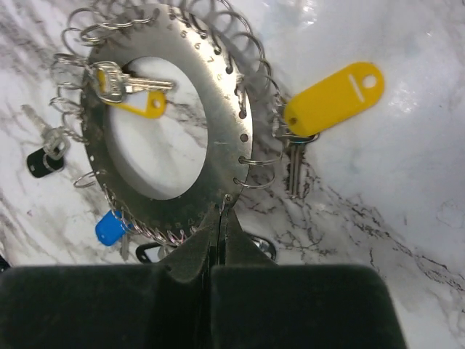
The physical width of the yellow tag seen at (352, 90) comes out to 2.2 cm.
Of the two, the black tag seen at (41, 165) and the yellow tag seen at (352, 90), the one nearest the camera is the yellow tag.
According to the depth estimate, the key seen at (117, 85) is 17.8 cm from the camera.
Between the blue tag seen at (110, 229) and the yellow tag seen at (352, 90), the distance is 20.5 cm.
